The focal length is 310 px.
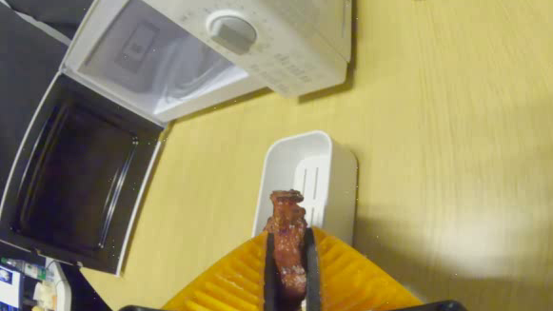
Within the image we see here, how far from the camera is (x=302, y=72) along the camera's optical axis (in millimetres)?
275

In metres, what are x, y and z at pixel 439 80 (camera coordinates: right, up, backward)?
(0.145, 0.071, -0.233)

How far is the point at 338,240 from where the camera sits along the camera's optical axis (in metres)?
0.14

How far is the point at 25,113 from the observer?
2.671 feet

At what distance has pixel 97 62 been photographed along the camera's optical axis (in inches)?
16.59

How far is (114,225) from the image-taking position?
46.7 cm

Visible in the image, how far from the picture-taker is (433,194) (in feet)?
0.67

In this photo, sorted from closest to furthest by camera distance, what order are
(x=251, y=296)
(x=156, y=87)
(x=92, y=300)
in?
1. (x=251, y=296)
2. (x=156, y=87)
3. (x=92, y=300)

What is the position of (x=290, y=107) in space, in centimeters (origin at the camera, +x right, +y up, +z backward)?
(1.7, 6.2, -34.9)

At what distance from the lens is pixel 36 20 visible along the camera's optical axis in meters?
0.81

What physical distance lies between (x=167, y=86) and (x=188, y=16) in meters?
0.33

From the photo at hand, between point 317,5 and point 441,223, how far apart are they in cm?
23.3

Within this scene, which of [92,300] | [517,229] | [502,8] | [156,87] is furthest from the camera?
[92,300]

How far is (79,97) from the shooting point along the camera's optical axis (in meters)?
0.42

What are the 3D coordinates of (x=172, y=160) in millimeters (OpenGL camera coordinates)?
(-174, -13, -492)

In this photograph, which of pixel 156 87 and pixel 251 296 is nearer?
pixel 251 296

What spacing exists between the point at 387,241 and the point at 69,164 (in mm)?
477

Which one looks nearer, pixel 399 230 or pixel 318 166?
pixel 399 230

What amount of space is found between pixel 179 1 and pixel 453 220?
27.5cm

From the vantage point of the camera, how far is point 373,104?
27.4 centimetres

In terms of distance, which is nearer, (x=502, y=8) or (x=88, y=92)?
(x=502, y=8)

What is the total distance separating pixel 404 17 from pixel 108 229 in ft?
1.88

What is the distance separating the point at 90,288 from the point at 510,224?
4.674 ft
